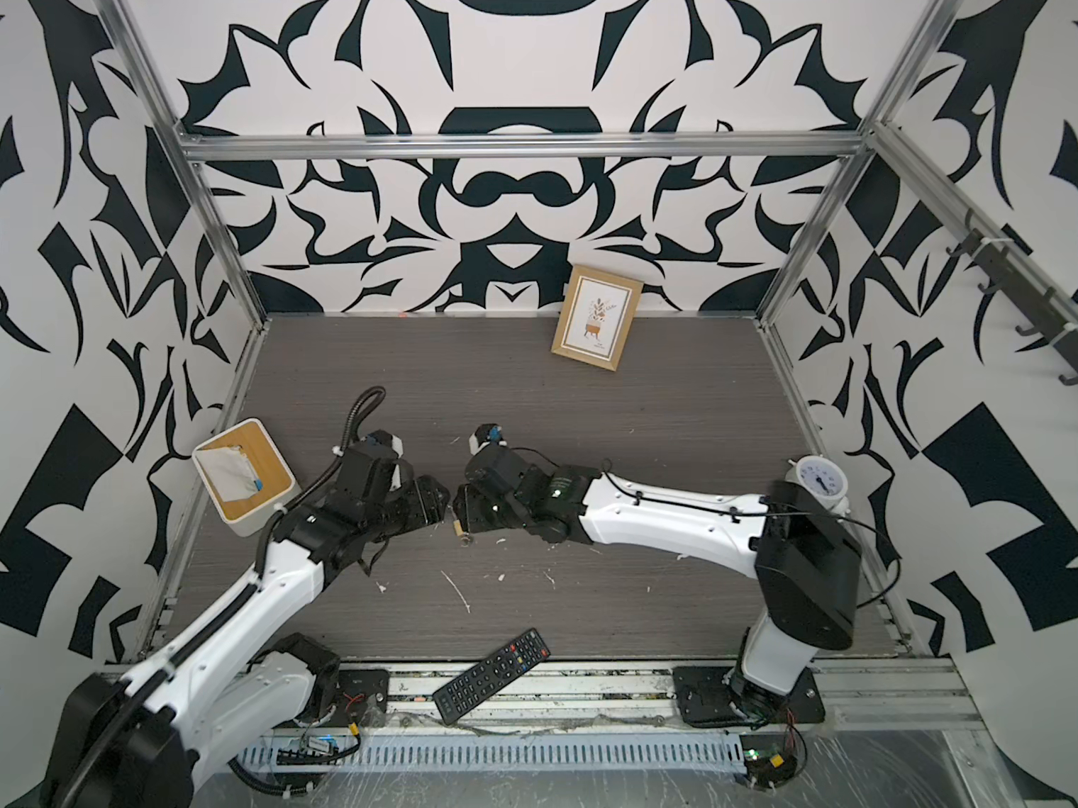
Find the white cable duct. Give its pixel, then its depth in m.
(358, 753), 0.714 m
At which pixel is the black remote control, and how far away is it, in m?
(463, 695), 0.740 m
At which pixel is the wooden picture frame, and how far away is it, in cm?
(594, 310), 111.8 cm
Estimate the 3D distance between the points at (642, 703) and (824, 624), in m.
0.401
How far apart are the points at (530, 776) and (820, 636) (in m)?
0.438
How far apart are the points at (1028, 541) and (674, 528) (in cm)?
53.4
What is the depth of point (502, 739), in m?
0.725
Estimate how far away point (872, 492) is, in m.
0.947
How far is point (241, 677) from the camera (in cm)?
57.4
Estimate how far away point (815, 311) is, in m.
1.129
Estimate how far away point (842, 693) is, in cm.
77.2
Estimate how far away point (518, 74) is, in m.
0.882
